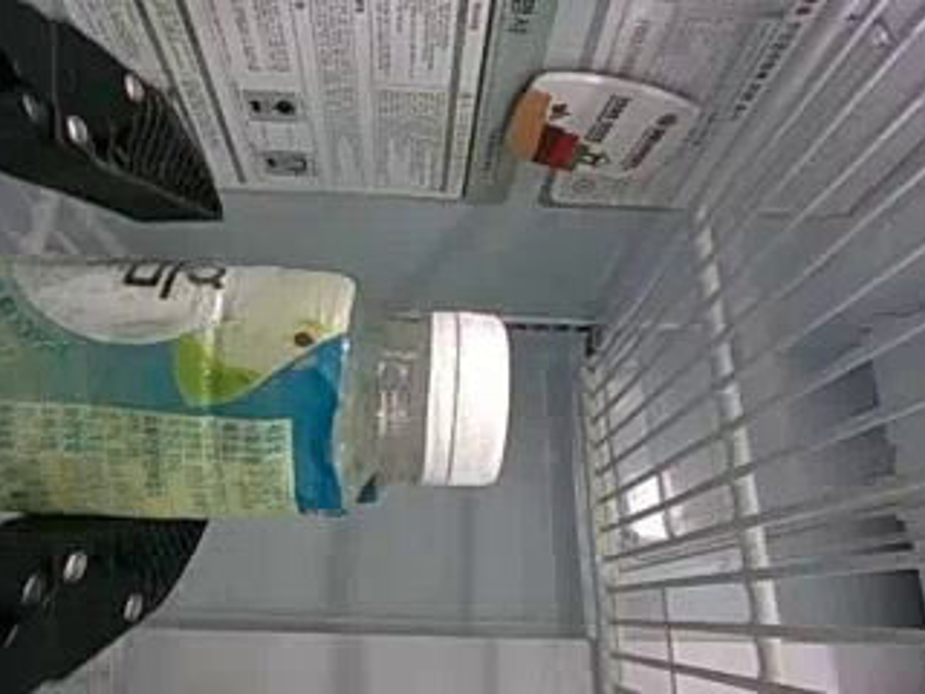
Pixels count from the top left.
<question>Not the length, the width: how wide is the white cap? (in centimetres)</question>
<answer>approx. 1.7 cm</answer>
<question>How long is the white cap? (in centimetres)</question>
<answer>approx. 3.8 cm</answer>
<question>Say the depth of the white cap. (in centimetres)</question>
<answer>approx. 13.7 cm</answer>
